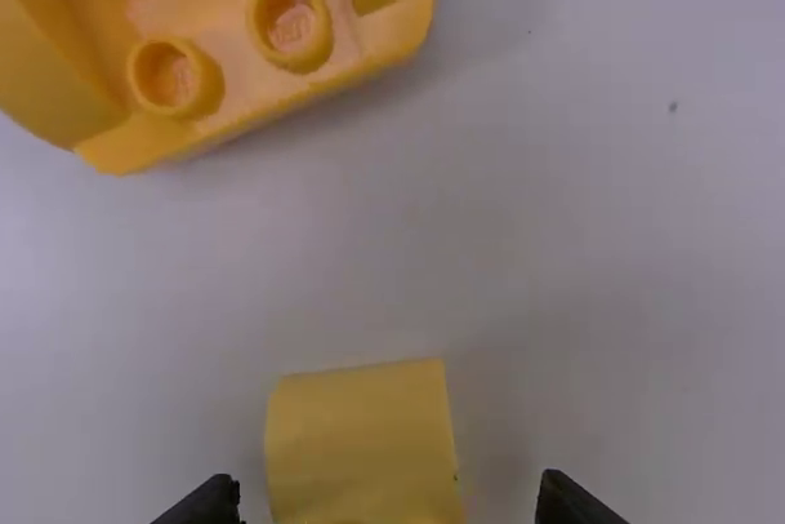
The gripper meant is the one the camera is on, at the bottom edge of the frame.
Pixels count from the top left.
What lateral offset separates the paler yellow block @ (368, 513) from the gripper's fingertips? -> left: 0.003m
